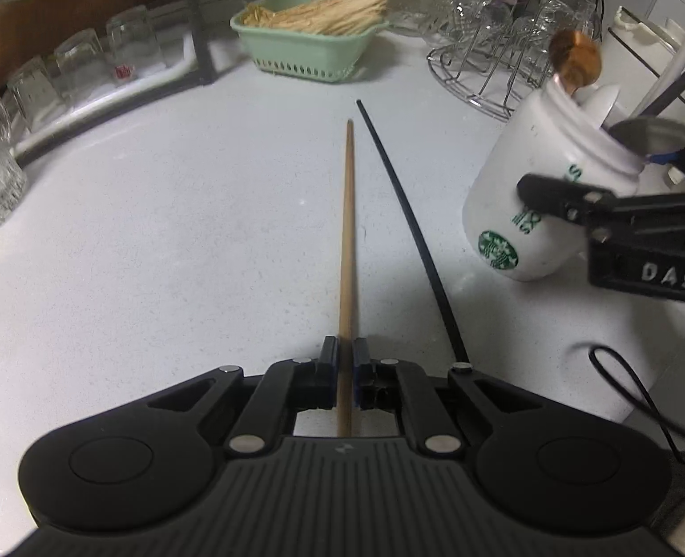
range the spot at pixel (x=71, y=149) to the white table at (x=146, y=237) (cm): 17
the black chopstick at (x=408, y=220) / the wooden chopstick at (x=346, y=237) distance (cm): 5
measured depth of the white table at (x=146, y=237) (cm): 20
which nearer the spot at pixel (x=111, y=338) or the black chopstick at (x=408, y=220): spot at pixel (x=111, y=338)
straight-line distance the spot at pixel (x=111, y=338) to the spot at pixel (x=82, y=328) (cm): 3
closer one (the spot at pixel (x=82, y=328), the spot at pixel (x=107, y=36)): spot at pixel (x=82, y=328)
